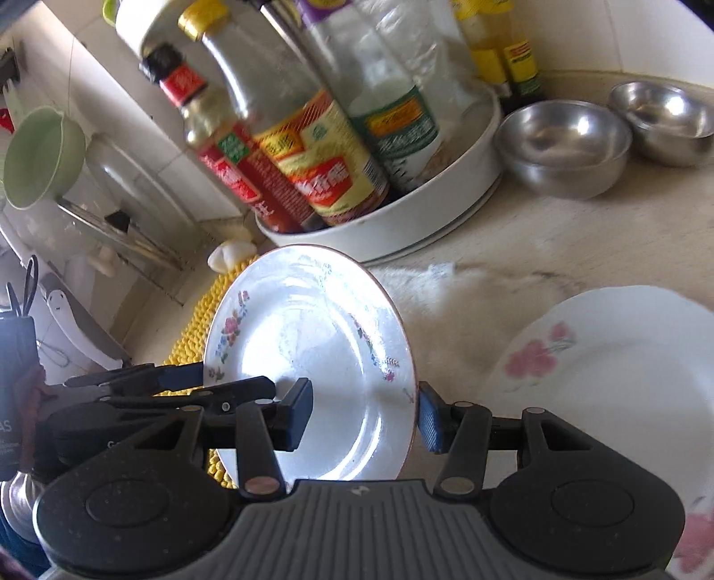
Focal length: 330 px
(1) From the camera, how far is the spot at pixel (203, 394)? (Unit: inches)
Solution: I'd say 6.4 in.
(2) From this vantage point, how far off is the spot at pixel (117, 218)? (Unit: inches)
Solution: Its depth is about 16.9 in.
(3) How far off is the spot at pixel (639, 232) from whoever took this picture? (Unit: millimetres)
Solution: The camera is 178 mm from the spot at pixel (639, 232).
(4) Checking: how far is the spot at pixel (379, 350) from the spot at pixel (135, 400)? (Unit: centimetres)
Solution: About 13.1 cm.
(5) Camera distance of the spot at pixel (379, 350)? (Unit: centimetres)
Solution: 14.4 cm.
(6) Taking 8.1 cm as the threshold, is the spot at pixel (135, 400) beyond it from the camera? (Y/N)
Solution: Y
